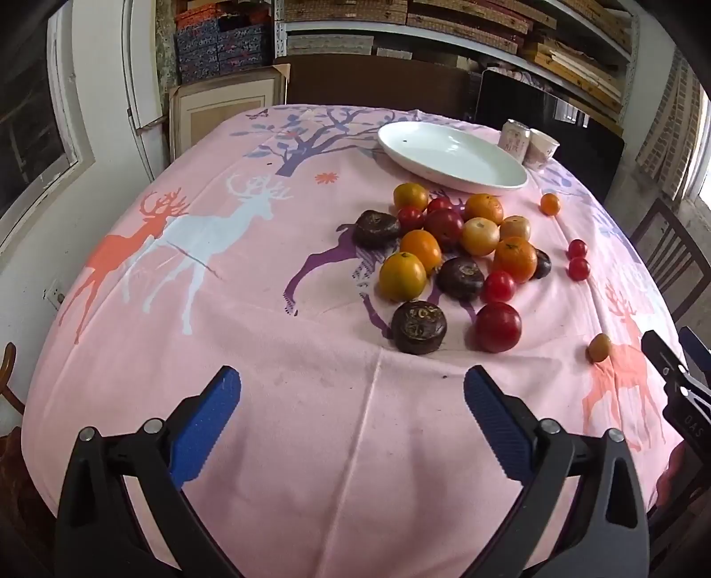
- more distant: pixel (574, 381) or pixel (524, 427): Pixel (574, 381)
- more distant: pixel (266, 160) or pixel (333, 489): Pixel (266, 160)
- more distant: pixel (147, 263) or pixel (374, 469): Pixel (147, 263)
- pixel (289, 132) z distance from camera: 18.1 inches
